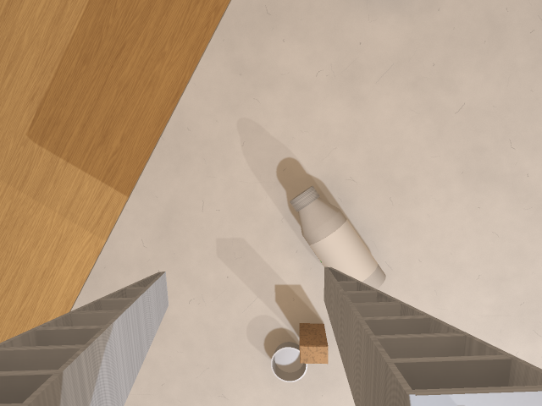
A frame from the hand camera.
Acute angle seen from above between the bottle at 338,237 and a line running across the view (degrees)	55°
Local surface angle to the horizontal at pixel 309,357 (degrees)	0°
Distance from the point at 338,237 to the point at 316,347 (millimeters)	112 millimeters
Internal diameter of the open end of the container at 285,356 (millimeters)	38 millimeters
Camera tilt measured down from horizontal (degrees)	84°
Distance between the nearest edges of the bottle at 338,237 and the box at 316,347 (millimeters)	44 millimeters
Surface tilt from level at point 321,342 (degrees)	88°
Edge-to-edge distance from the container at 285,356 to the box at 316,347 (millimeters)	5 millimeters
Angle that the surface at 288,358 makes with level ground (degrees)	0°
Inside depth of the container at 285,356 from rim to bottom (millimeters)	14 millimeters
